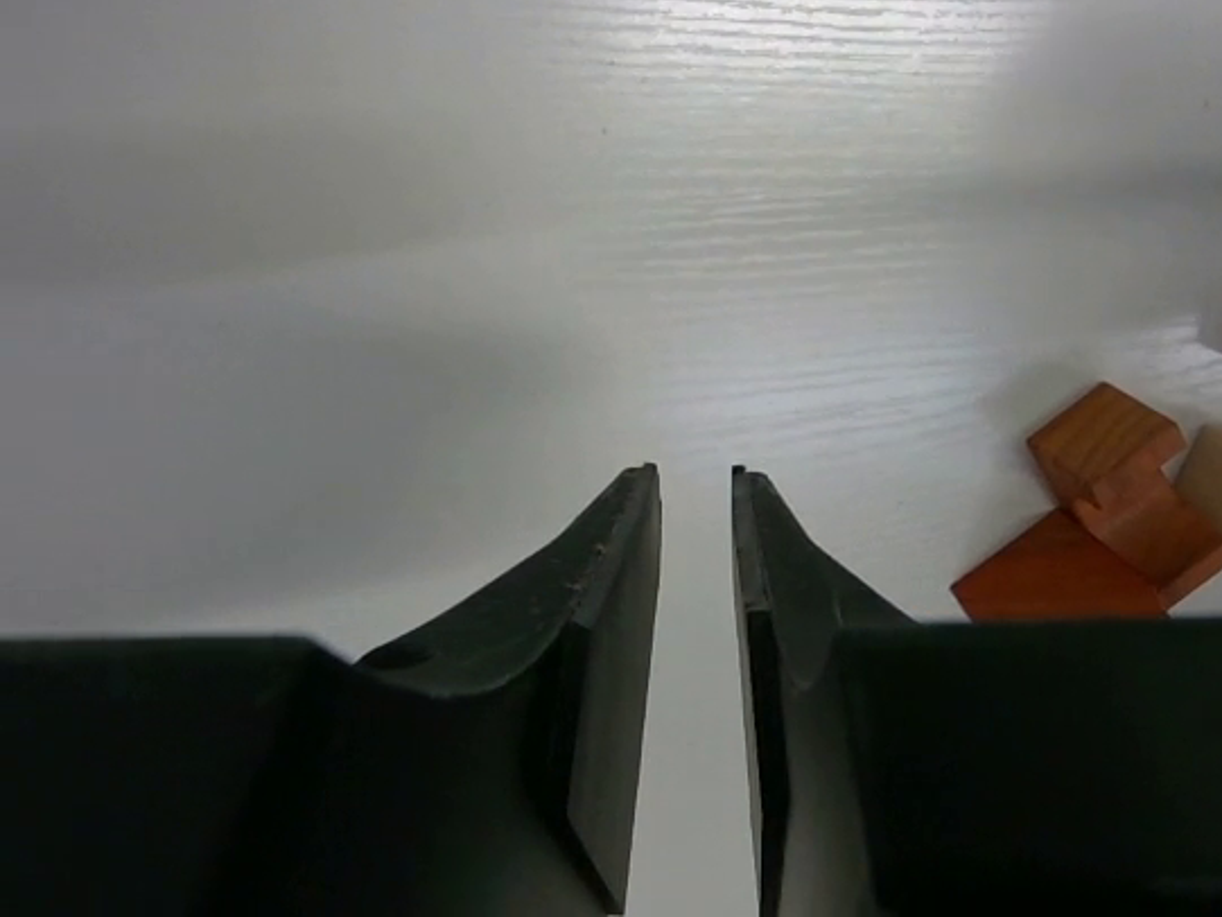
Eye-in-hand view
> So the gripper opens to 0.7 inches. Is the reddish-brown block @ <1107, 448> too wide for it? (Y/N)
Y
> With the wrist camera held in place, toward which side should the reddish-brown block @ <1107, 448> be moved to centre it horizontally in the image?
left
